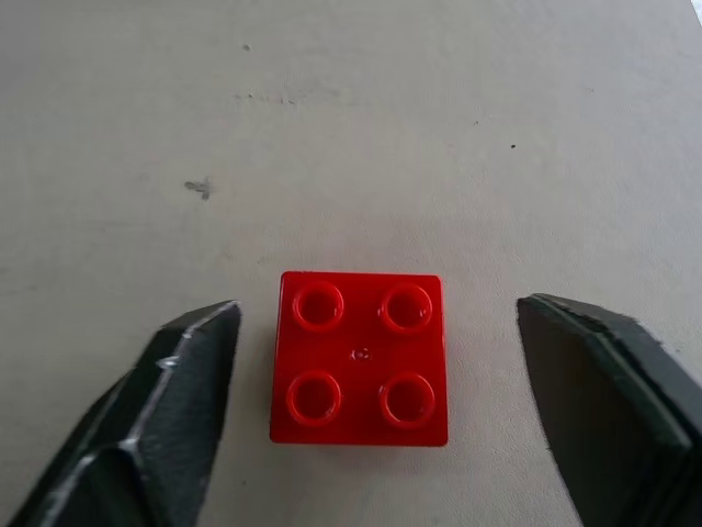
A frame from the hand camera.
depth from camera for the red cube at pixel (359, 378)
The camera is 9 cm from the red cube at pixel (359, 378).

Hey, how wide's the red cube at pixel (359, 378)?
About 3 cm across.

